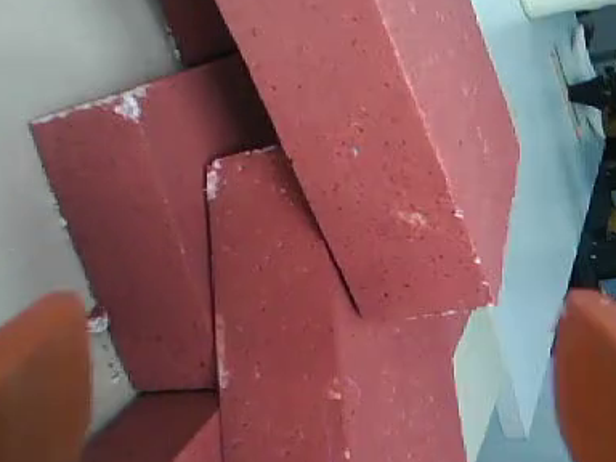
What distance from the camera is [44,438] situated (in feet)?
0.352

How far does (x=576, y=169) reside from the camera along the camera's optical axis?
5.107ft

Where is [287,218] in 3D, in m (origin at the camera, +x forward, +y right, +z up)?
(0.280, -0.007, 0.004)

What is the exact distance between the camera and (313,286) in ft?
0.893

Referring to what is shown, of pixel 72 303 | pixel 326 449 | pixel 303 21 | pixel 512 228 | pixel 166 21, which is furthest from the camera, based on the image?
pixel 512 228

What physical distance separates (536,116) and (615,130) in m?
0.814

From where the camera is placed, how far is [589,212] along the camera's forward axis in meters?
1.583

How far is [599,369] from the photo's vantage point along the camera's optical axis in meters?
0.107

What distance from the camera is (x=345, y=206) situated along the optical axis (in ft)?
0.847

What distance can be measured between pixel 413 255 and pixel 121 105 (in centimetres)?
11.4

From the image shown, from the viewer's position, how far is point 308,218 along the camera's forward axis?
27.5 cm

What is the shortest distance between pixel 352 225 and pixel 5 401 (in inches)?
6.86

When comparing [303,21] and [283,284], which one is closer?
[303,21]

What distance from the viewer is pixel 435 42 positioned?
270mm

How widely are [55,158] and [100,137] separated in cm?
2.3

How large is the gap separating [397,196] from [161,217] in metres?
0.086

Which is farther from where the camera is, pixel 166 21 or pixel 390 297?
pixel 166 21

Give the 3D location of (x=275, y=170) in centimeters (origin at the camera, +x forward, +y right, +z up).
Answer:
(28.4, -1.2, 2.2)

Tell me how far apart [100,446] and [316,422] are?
78 mm

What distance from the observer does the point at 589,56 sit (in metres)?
2.041

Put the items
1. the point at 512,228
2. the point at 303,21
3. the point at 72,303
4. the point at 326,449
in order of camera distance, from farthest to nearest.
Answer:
the point at 512,228 > the point at 326,449 > the point at 303,21 > the point at 72,303

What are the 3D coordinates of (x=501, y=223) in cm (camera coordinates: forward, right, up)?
(29.7, 7.2, 0.3)

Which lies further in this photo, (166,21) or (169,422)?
(166,21)
